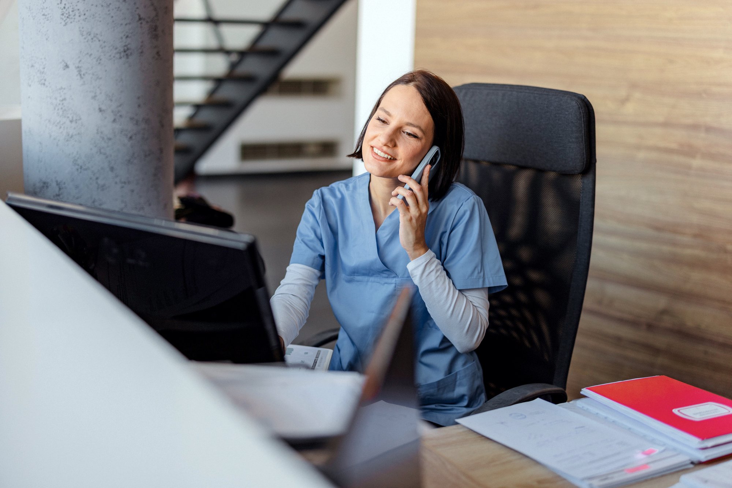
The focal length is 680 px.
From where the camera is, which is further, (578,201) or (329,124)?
(329,124)

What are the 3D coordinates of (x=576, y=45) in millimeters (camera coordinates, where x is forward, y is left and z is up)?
(2223, -693, 653)

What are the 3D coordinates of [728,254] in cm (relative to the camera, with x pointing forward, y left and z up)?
(189, -102, -3)

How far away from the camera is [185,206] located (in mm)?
2285

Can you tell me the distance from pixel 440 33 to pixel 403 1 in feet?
1.13

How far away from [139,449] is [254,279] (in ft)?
1.06

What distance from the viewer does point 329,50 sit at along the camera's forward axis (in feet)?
25.3

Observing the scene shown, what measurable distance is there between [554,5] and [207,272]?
6.31ft

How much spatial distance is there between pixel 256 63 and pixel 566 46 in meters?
3.38

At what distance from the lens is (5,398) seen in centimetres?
50

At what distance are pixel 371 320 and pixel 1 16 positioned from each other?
54.0 inches

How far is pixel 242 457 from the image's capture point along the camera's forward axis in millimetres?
385

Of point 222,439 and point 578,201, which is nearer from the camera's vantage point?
point 222,439

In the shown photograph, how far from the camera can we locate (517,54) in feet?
7.90

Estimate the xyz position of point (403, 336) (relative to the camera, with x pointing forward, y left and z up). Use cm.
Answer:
(57, -3, -8)

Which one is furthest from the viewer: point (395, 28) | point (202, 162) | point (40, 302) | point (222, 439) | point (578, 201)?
point (202, 162)

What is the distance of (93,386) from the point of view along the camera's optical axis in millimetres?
483

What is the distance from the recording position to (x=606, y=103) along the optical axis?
2.15 meters

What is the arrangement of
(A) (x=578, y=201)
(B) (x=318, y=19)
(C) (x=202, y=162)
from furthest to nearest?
(C) (x=202, y=162)
(B) (x=318, y=19)
(A) (x=578, y=201)

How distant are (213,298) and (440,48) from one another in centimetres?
214

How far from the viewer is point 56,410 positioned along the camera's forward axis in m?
0.47

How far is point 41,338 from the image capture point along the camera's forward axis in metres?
0.58

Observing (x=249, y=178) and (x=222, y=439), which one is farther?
(x=249, y=178)
